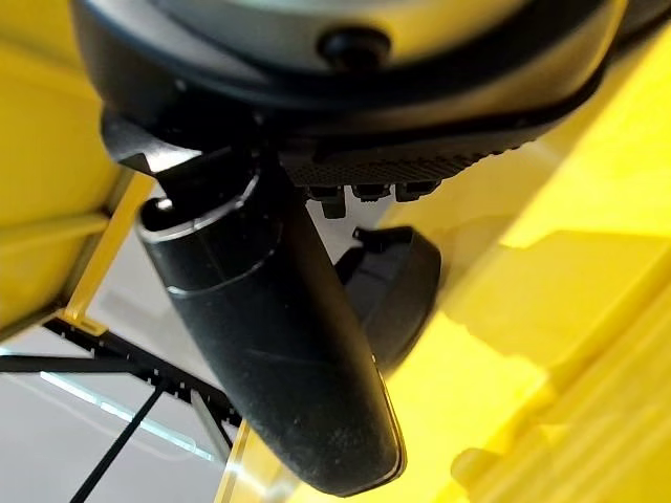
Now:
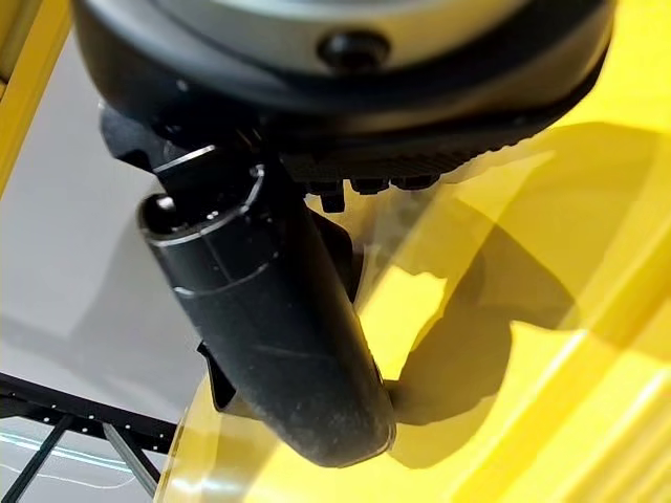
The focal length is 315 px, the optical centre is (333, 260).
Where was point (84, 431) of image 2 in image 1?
[176, 395]
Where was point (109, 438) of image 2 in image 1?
[194, 404]
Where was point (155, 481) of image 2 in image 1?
[228, 446]
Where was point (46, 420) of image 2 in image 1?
[149, 381]
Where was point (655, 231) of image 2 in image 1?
[651, 258]
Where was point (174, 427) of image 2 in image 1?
hidden
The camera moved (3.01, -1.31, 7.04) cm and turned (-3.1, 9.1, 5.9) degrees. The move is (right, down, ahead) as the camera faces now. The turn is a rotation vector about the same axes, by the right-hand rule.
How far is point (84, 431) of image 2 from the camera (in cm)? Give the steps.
In image 1: (176, 395)
Lens distortion: small
Without the rotation = (176, 395) rotated by (3.1, -9.1, -5.9) degrees = (128, 406)
Disparity in x = 128 − 84 = 44 px
Pixels from centre = 128 − 333 = -205 px
Depth = (focal length × move right − pixels from centre × move ahead) ÷ disparity = (315 × 3.01 − (-205) × 7.04) ÷ 44 = (948.15 − (-1443.2)) ÷ 44 = 2391.35 ÷ 44 = 54.3 cm
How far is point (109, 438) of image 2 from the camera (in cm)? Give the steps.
In image 1: (194, 404)
Lens distortion: small
Without the rotation = (194, 404) rotated by (3.1, -9.1, -5.9) degrees = (150, 412)
Disparity in x = 150 − 109 = 41 px
Pixels from centre = 150 − 333 = -183 px
Depth = (focal length × move right − pixels from centre × move ahead) ÷ disparity = (315 × 3.01 − (-183) × 7.04) ÷ 41 = (948.15 − (-1288.32)) ÷ 41 = 2236.47 ÷ 41 = 54.5 cm
